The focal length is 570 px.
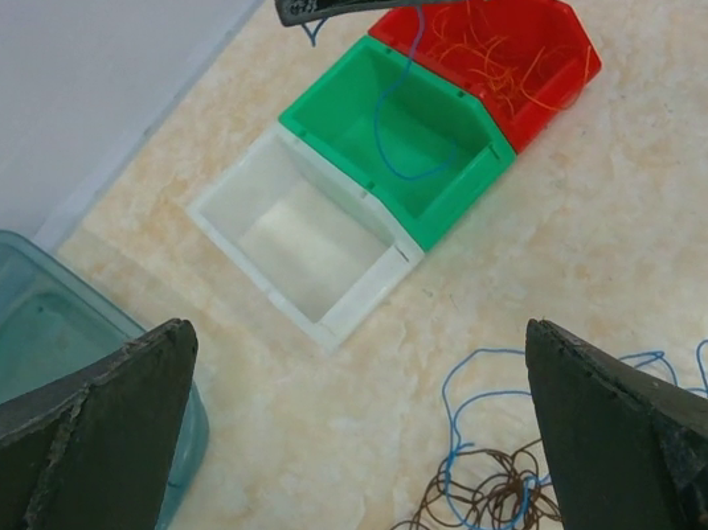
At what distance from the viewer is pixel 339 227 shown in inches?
21.88

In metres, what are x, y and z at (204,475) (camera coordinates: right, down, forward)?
(-0.131, 0.184, 0.501)

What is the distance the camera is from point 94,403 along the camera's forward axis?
0.311 ft

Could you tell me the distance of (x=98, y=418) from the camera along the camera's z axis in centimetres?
9.6

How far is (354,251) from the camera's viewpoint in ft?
1.78

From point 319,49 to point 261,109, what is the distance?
0.10 meters

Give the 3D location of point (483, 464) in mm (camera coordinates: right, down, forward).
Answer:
(101, 156, 445)

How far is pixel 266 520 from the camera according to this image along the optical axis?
473 mm

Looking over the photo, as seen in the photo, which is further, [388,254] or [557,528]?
[388,254]

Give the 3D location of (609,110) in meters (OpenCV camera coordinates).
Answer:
(0.239, -0.145, 0.531)

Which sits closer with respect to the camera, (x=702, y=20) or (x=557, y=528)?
(x=557, y=528)

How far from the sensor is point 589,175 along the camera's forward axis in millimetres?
512

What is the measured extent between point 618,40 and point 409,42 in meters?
0.21

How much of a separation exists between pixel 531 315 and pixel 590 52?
24.4cm

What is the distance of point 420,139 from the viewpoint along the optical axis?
57.1 cm

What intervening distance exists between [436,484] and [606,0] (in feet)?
1.65

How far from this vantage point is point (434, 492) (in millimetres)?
447

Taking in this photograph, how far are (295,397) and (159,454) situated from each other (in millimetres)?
389

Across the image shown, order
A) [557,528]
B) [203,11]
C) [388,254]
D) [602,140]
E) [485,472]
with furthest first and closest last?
1. [203,11]
2. [602,140]
3. [388,254]
4. [485,472]
5. [557,528]

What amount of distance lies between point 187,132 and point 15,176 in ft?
0.61

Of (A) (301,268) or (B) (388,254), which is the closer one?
(B) (388,254)

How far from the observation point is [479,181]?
501 mm

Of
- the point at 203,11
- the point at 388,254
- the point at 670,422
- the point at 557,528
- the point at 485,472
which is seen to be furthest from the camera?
the point at 203,11
